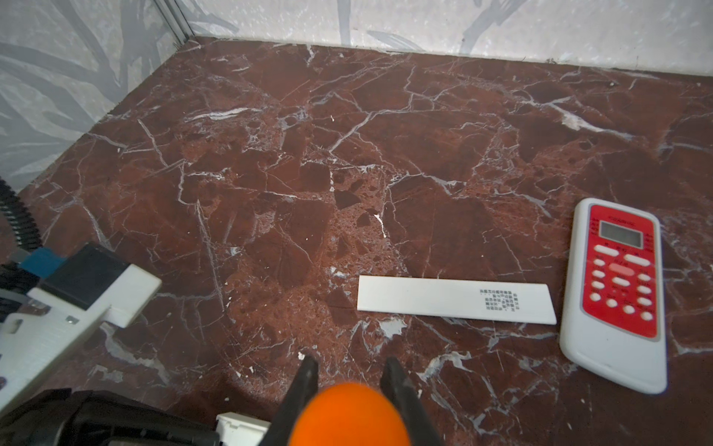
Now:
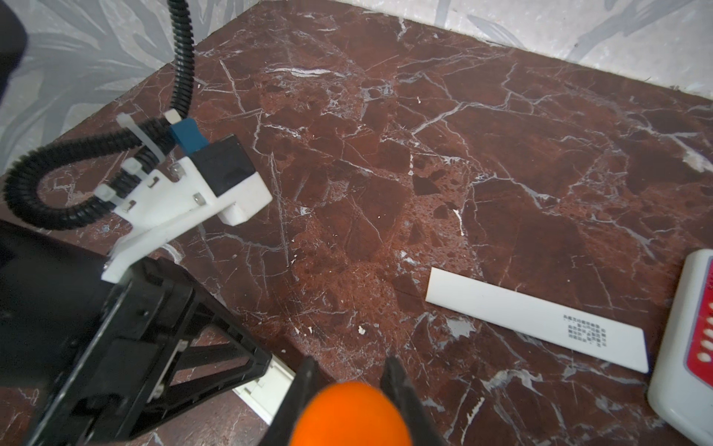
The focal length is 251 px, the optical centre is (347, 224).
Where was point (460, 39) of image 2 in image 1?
[363, 54]
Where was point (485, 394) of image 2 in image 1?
[422, 385]
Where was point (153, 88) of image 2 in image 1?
[71, 162]
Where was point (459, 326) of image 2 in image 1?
[391, 326]
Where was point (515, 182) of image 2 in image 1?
[425, 175]
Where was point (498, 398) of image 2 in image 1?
[434, 386]
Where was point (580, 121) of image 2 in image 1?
[475, 107]
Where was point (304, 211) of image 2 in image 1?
[235, 251]
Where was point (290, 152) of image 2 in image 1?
[215, 195]
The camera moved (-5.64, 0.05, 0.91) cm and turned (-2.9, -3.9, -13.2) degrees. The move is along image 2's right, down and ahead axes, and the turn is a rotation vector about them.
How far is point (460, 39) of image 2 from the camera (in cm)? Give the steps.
Match in image 1: (363, 54)
Lens distortion: small, but non-square pixels can throw off triangulation
Depth ≈ 37.6 cm
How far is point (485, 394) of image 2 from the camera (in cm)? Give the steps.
Match in image 1: (422, 385)
Lens distortion: small, but non-square pixels can throw off triangulation
Depth ≈ 17.9 cm
